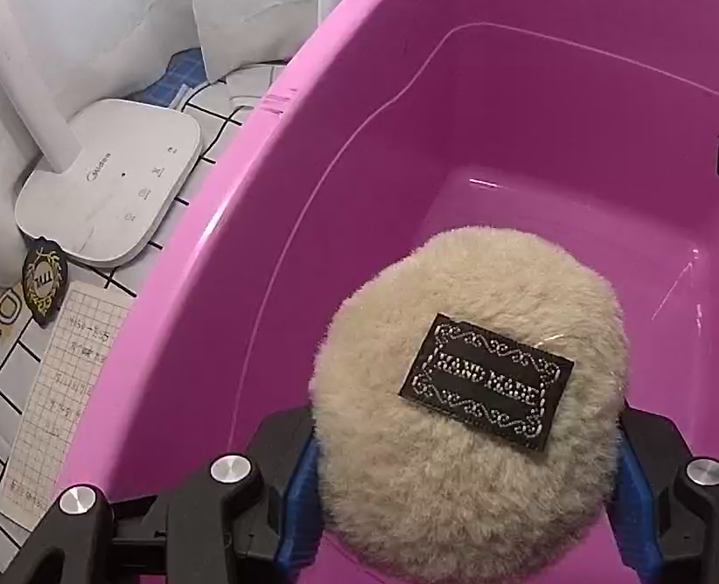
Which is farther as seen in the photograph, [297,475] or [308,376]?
[308,376]

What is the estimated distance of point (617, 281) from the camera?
1.061 ft

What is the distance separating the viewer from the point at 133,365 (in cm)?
12.3

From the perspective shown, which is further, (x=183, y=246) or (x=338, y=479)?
(x=183, y=246)

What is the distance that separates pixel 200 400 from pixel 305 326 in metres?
0.072

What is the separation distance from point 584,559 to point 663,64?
0.280 meters

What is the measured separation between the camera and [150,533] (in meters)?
0.076

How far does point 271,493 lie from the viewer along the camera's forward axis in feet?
0.270

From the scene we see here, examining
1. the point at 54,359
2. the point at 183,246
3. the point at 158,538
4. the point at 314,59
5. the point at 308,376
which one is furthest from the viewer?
the point at 54,359

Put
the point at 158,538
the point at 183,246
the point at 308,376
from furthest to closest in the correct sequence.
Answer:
1. the point at 308,376
2. the point at 183,246
3. the point at 158,538

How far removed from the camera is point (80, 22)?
326 mm

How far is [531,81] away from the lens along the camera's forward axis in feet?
0.938

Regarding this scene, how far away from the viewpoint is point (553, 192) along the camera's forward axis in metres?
0.349

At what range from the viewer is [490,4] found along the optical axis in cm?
25.2

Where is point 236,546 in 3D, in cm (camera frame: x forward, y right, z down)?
(7.2, -1.9, 3.7)

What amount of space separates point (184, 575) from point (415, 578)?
0.040m

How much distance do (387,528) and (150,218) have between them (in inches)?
12.69

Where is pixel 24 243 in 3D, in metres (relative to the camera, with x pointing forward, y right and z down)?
(0.361, -0.266, -0.029)

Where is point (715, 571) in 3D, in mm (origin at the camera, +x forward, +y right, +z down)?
(51, 42, 38)

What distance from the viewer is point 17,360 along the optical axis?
331mm

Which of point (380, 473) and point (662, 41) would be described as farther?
point (662, 41)

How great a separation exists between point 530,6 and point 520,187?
137 mm

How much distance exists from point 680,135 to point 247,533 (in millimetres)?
312
